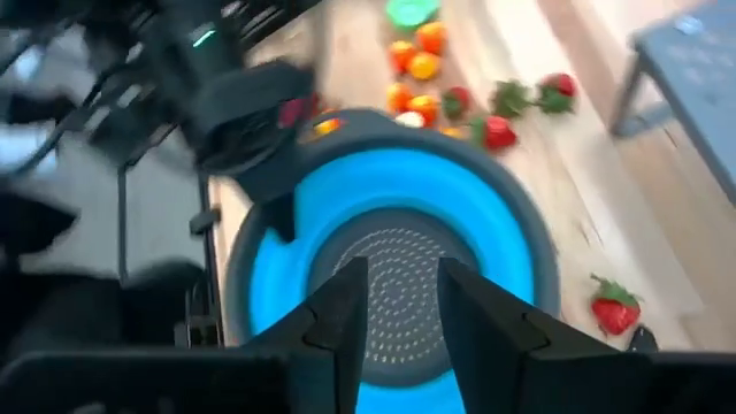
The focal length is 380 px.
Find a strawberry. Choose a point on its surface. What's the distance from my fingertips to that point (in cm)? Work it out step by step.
Where the fingertips would meet: at (404, 271), depth ≈ 10.9 cm
Strawberry: at (614, 305), depth ≈ 28.9 cm
Forward = object depth - fingertip depth = 28.9 - 10.9 = 18.0 cm
Right of the fingertips ≈ 18.2 cm
Down from the fingertips ≈ 5.8 cm
Total distance = √(forward² + right² + down²) = √(18.0² + 18.2² + 5.8²) = 26.2 cm
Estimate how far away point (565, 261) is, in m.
0.336
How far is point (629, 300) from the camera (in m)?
0.286
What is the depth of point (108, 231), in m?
2.069
